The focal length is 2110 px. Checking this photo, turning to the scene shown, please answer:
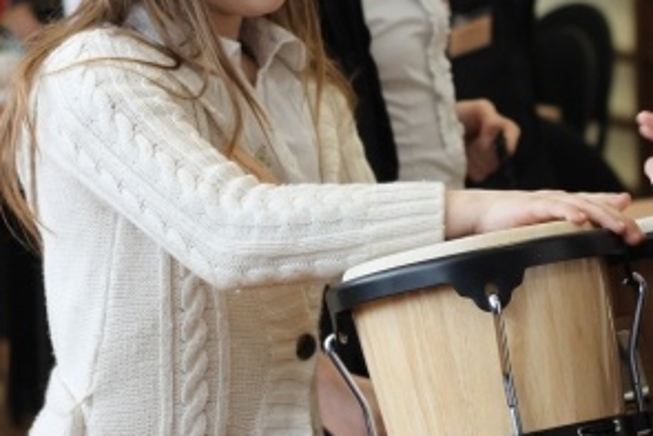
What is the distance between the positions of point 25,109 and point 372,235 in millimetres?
391

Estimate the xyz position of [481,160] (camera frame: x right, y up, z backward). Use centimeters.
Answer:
(21, 8, -286)

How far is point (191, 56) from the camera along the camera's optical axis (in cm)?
212

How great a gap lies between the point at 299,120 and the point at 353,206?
379 millimetres

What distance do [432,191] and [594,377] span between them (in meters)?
0.23

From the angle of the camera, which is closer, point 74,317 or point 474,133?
point 74,317

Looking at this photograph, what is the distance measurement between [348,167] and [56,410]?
0.43 metres

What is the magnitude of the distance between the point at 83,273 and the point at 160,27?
259 millimetres

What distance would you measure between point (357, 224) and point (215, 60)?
11.3 inches

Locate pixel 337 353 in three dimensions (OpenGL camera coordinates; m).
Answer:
(0.01, -0.13, -2.05)

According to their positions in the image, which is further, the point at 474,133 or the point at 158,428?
the point at 474,133

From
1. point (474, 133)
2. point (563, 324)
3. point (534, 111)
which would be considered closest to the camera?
point (563, 324)

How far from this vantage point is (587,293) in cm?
186

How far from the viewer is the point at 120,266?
2091 mm

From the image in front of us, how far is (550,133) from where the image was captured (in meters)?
4.19

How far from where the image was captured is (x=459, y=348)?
1.85 metres

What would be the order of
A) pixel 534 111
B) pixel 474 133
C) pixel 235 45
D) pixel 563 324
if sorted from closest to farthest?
pixel 563 324 < pixel 235 45 < pixel 474 133 < pixel 534 111

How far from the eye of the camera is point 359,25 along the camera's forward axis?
2600mm

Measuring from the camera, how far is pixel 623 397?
1899 mm

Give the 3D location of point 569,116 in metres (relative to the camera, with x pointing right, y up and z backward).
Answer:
(0.58, 0.24, -4.99)

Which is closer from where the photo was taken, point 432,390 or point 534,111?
point 432,390

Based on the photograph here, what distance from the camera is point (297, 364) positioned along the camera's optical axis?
7.18 feet

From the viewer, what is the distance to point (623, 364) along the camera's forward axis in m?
1.94
